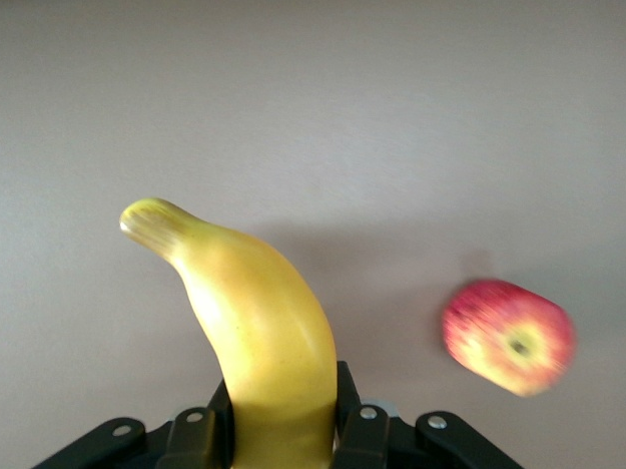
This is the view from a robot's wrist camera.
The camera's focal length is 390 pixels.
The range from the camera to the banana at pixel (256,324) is 0.121 m.
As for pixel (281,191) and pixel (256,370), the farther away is pixel (281,191).
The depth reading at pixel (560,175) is 0.279 m.
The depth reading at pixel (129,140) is 0.289 m.
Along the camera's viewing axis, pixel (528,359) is 0.233 m out.
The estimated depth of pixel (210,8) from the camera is 0.281 m.
